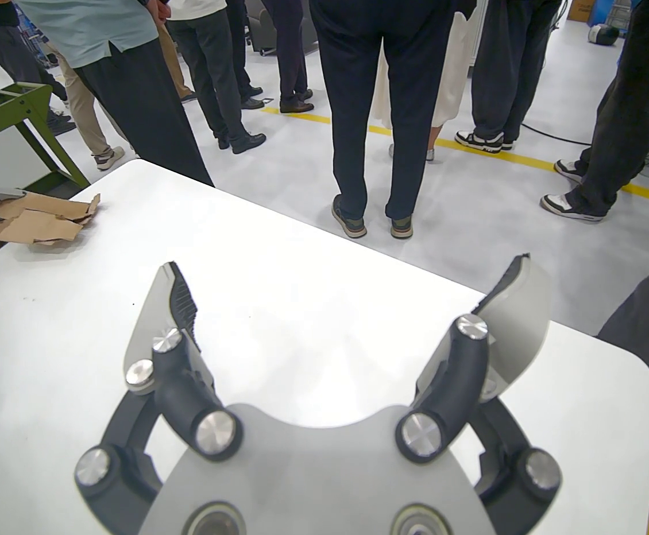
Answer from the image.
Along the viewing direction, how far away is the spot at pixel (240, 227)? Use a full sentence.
The spot at pixel (240, 227) has a depth from the camera of 0.467 meters.
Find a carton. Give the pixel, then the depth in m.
(37, 219), 0.462 meters
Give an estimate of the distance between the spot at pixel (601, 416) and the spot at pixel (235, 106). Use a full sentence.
The distance from the spot at pixel (601, 416) to the spot at pixel (235, 106) is 1.817 meters.
